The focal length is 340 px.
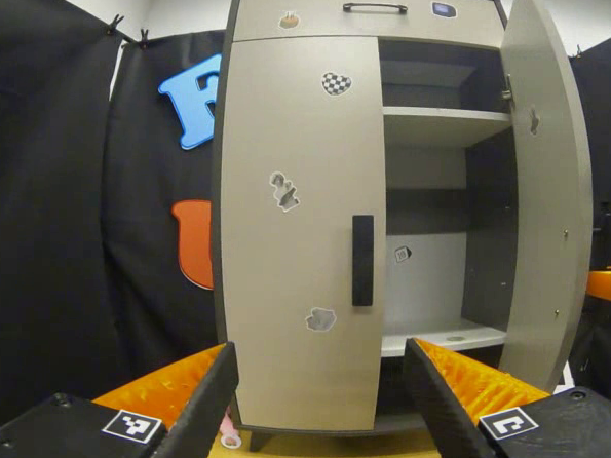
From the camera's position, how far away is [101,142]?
2.812 ft

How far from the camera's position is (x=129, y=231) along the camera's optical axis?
949 millimetres

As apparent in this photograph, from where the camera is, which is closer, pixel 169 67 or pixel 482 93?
pixel 482 93

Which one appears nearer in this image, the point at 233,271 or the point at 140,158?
the point at 233,271

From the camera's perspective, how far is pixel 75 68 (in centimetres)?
68.3

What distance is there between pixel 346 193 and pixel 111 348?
3.119ft

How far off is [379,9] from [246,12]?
235mm

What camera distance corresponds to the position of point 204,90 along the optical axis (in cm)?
92.9

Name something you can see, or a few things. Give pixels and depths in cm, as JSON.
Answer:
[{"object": "shelves", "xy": [443, 123], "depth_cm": 49.1}, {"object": "beige shoe cabinet", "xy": [371, 10], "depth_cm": 44.0}, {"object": "dark vertical handle", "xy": [363, 260], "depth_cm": 45.8}]

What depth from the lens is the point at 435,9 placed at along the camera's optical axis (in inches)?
16.98

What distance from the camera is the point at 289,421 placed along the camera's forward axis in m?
0.52

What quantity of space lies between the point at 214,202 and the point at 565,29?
6.144ft

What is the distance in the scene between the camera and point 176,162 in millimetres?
956

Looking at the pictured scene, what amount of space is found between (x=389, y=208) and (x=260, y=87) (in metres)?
0.42

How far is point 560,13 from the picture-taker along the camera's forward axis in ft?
3.13

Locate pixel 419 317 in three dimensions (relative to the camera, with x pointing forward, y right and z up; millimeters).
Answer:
(742, 274, -251)

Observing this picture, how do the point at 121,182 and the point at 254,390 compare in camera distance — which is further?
the point at 121,182

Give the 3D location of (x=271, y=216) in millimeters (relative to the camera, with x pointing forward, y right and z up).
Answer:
(474, -49, 21)
